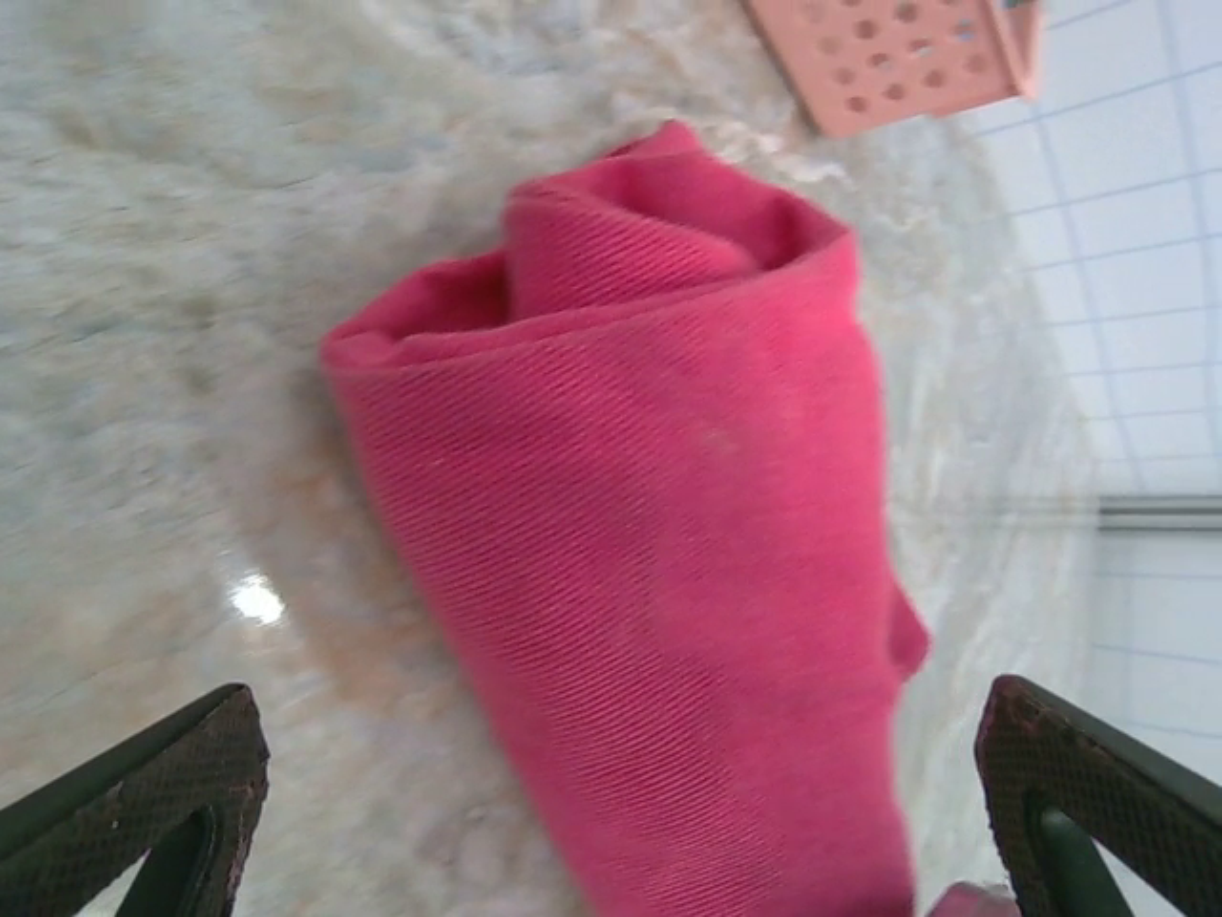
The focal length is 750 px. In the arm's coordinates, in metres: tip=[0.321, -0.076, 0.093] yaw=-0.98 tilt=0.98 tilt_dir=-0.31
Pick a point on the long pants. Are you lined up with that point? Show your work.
Long pants: at (648, 516)
Going straight down, the gripper lands at: (299, 650)
Gap right in the image ≈ 0.031 m
Gap up in the image ≈ 0.026 m
Image right, in the arm's axes = (cos(yaw), sin(yaw)) = (cos(-0.98), sin(-0.98)) = (0.557, -0.830)
Image up, in the arm's axes = (-sin(yaw), cos(yaw)) = (0.830, 0.557)
Move = gap right × image right + gap up × image up = 0.031 × (0.557, -0.830) + 0.026 × (0.830, 0.557) = (0.039, -0.011) m
Goal = tip + move = (0.321, -0.076) + (0.039, -0.011) = (0.360, -0.087) m
Length of the move = √(0.039² + (-0.011)²) = 0.041 m
Lined up (within 0.02 m)? 0.041 ≥ 0.02, so no
